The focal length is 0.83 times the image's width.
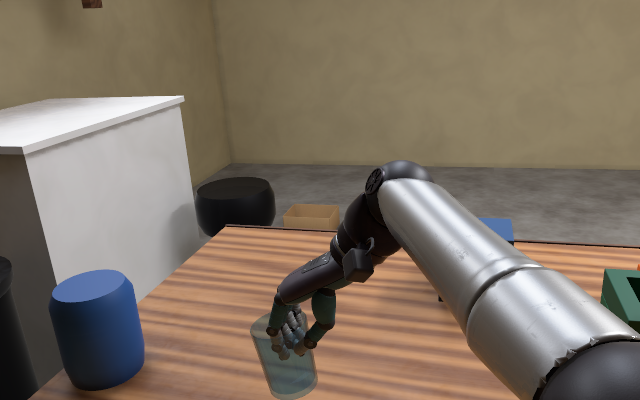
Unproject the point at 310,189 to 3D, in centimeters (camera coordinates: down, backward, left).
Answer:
(-9.2, -464.4, 8.3)

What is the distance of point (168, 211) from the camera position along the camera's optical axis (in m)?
2.718

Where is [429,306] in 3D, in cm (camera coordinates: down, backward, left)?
(20.8, -103.9, -21.3)

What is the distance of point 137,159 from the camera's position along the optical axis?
2454mm

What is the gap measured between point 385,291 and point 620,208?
335.7 cm

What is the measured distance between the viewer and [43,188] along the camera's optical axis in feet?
6.313

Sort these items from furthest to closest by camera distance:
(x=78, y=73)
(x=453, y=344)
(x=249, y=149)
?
1. (x=249, y=149)
2. (x=78, y=73)
3. (x=453, y=344)

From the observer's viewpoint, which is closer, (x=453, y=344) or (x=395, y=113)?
(x=453, y=344)

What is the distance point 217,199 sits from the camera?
2.495m

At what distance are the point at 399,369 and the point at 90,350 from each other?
48.9cm

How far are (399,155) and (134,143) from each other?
10.338 ft

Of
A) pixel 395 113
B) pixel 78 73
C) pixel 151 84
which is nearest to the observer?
pixel 78 73

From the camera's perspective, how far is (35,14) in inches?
122.43

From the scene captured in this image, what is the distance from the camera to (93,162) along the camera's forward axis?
85.50 inches

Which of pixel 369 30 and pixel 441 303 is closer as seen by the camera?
pixel 441 303

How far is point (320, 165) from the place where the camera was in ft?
17.573

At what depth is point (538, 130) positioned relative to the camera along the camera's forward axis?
15.453 ft

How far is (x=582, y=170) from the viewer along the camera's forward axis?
4.675m

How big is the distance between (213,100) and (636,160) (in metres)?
3.877

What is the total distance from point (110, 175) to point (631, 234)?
10.131 feet

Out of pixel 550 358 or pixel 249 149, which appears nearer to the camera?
pixel 550 358

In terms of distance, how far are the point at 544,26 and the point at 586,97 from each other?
70.1cm

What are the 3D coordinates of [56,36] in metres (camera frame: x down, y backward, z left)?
(-1.003, -3.270, 1.617)
